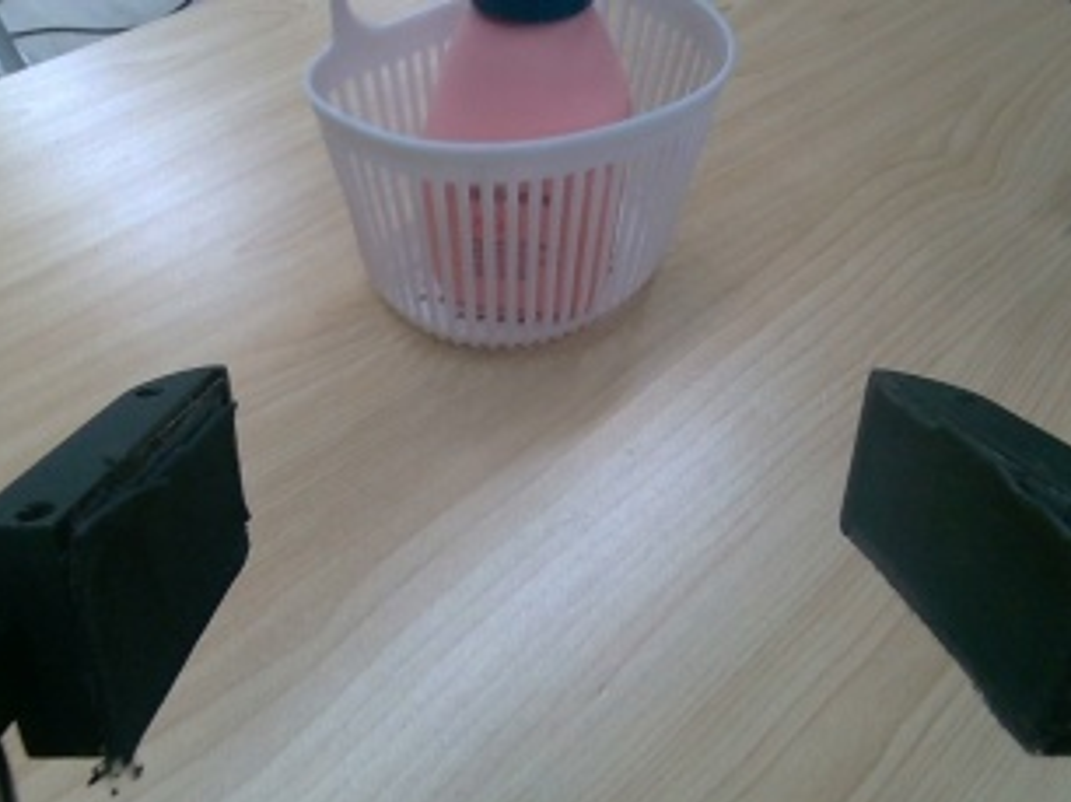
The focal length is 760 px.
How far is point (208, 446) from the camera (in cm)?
9.0
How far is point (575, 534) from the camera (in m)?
0.251
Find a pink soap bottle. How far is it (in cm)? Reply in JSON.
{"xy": [530, 78], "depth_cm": 22.7}
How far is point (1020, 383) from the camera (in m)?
0.285
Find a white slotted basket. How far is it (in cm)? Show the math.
Pixel: (516, 232)
Endpoints: (337, 173), (691, 173)
Size in the image = 691 - 337 = 354 px
True size ≈ 11.9 cm
Distance = focal length × true size / size in the image = 760 × 11.9 / 354 = 25.5 cm
